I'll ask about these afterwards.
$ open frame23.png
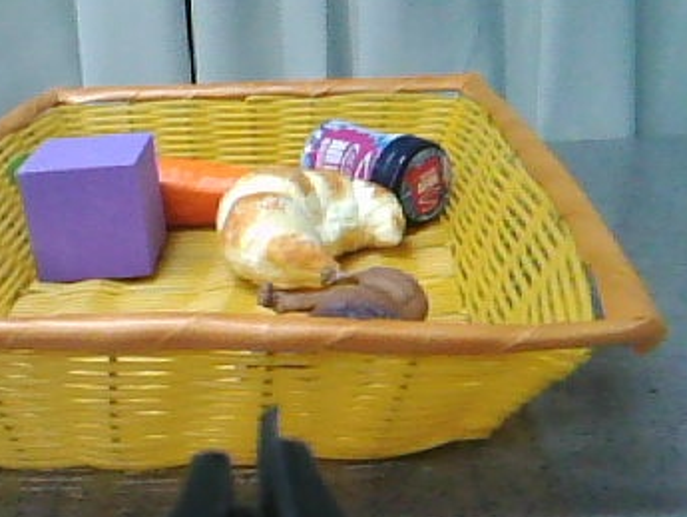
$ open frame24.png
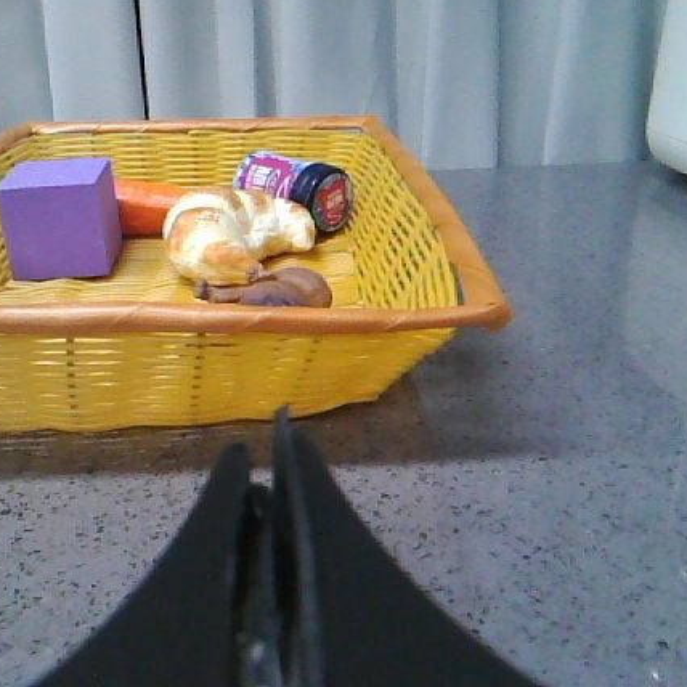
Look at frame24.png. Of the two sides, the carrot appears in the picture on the left.
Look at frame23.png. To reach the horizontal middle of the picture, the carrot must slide right.
